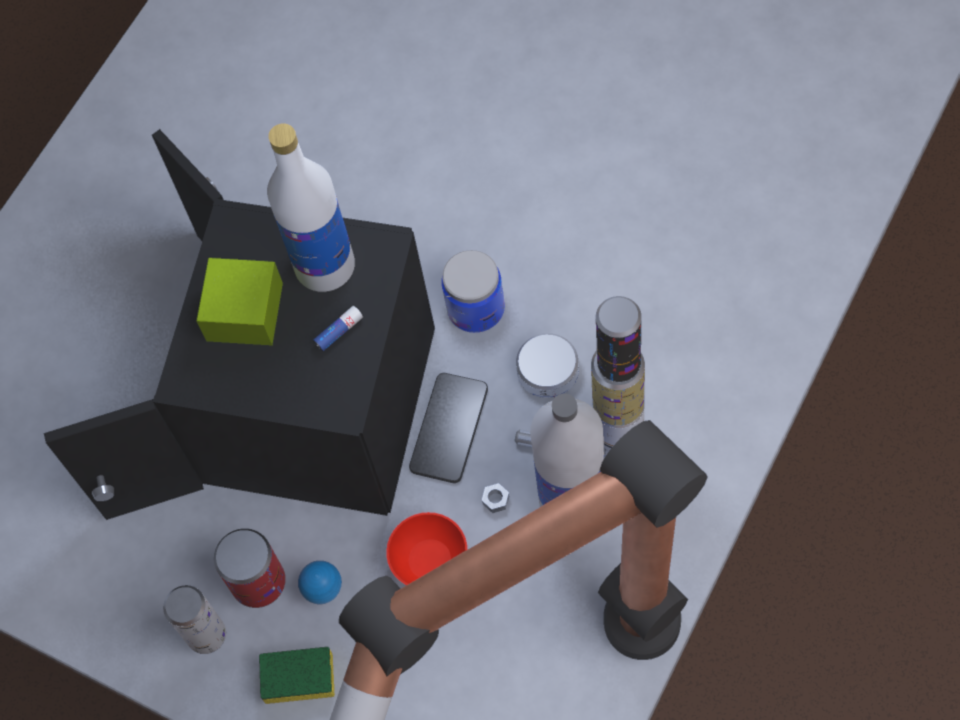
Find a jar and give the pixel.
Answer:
(473, 291)

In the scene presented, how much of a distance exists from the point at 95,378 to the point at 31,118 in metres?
1.263

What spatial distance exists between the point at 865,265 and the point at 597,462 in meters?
0.555

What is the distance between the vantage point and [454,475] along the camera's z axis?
2365 mm

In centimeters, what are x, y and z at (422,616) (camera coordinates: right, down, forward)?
(-6.1, 27.2, 187.5)

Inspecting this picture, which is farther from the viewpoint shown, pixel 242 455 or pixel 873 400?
pixel 873 400

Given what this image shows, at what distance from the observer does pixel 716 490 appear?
2337 millimetres

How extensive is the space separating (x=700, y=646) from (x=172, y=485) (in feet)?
3.524

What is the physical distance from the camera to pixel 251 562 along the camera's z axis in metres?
2.227

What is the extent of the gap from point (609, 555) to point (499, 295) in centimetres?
38.3

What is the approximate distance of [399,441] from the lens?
2.341 meters

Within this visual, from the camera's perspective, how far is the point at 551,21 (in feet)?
8.765

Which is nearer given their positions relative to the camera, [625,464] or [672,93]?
[625,464]

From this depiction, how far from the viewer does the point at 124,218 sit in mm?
2582

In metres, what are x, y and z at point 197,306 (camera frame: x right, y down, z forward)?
(-0.350, -0.066, 2.196)

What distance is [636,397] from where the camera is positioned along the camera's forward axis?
2.189m

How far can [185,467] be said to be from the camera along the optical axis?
2.312 metres

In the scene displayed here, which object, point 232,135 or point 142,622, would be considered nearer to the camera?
point 142,622

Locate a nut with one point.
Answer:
(492, 491)
